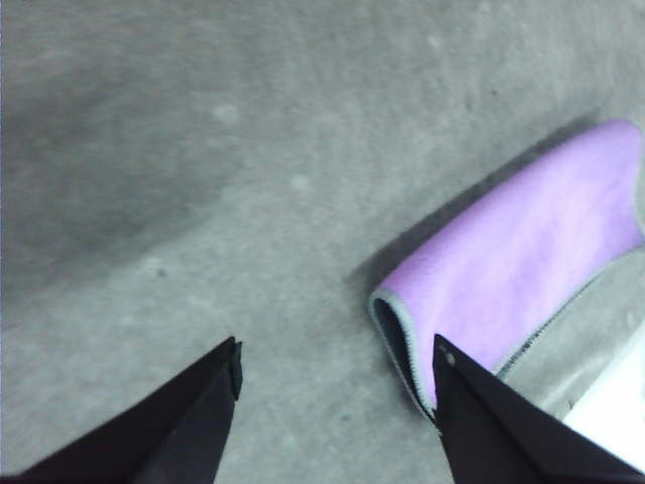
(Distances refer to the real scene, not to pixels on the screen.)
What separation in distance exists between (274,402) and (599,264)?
0.286 metres

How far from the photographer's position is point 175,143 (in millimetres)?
182

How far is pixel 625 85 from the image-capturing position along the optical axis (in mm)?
371

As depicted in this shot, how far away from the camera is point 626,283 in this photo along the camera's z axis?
397 millimetres

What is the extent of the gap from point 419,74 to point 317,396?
179 mm

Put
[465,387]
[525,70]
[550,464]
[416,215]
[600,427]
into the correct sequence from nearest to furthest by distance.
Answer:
[550,464] → [465,387] → [416,215] → [525,70] → [600,427]

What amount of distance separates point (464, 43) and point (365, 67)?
0.246ft

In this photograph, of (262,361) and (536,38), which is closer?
(262,361)

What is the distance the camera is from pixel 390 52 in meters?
0.237

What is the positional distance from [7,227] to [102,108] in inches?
2.05

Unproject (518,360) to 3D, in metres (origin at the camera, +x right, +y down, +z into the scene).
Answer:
(0.127, 0.083, 0.319)

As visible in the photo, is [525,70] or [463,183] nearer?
[463,183]

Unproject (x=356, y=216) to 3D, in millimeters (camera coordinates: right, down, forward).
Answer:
(11, -13, 235)

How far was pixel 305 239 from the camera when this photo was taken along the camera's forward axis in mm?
219

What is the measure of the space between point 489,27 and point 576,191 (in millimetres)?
127

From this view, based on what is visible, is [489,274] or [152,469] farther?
[489,274]

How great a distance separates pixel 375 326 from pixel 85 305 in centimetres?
13.9

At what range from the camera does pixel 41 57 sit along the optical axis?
0.156 m

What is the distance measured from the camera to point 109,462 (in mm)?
71

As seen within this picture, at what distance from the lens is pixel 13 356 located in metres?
0.159

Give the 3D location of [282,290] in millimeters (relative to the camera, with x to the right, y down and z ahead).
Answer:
(-25, 23, 215)

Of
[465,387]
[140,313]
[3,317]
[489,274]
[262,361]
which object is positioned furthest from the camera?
[489,274]

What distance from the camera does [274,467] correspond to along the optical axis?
0.726 feet
